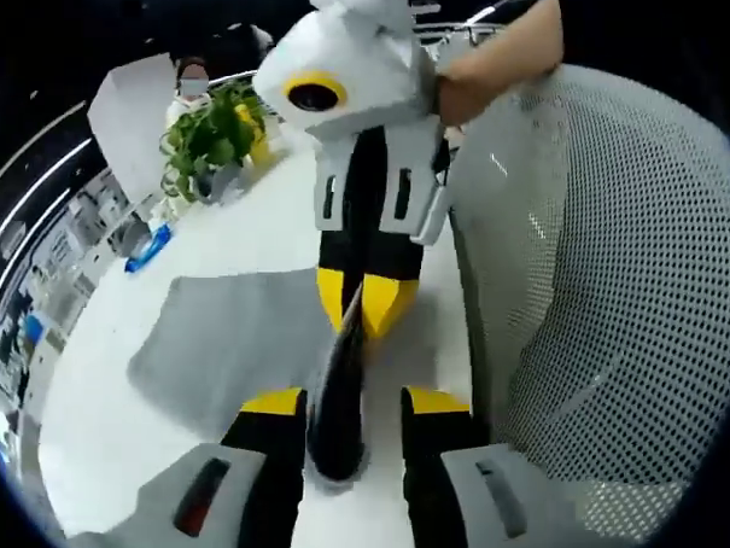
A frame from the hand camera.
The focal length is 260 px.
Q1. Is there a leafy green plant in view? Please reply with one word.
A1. Yes

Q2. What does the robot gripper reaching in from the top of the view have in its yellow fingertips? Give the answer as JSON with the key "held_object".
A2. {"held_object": "dark elongated object"}

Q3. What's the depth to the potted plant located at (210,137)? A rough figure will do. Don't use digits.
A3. four hundred ninety-seven millimetres

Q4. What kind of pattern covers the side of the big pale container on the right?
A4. Rows of small holes

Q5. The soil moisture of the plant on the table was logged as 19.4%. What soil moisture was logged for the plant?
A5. 19.4%

